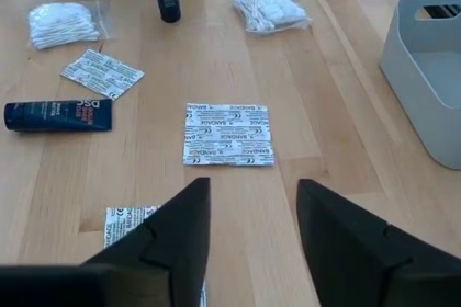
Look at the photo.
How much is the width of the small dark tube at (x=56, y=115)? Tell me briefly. I'd say 1.2 inches.
